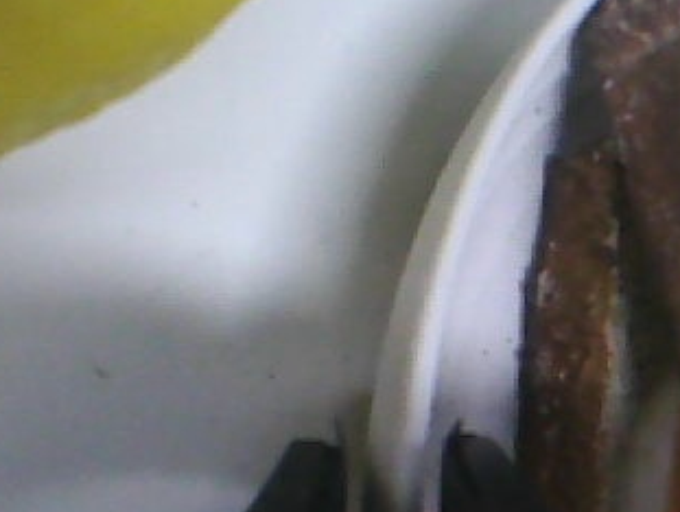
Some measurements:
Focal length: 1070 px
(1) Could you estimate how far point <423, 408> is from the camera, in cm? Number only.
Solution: 11.9
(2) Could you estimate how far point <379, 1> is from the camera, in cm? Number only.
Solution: 15.9
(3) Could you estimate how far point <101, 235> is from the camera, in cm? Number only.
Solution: 12.9
